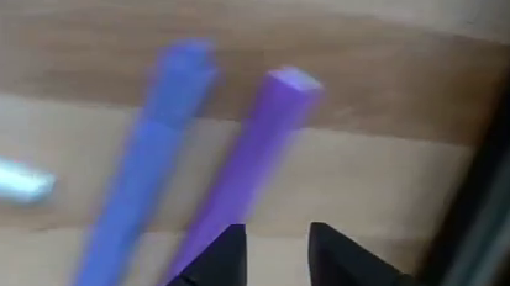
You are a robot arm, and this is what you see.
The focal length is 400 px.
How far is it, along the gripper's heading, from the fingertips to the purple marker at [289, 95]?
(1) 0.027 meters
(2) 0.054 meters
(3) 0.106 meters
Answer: 2
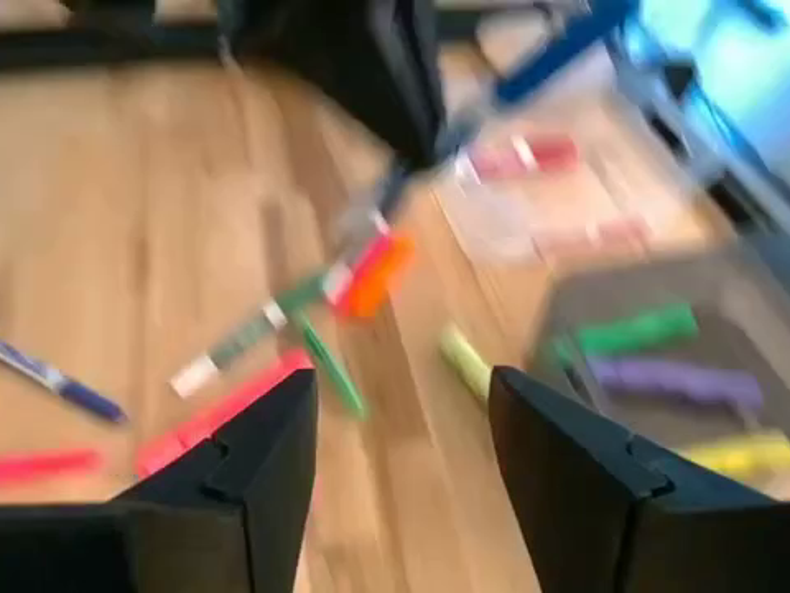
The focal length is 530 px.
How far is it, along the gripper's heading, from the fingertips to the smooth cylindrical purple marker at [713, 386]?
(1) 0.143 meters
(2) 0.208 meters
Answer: 2
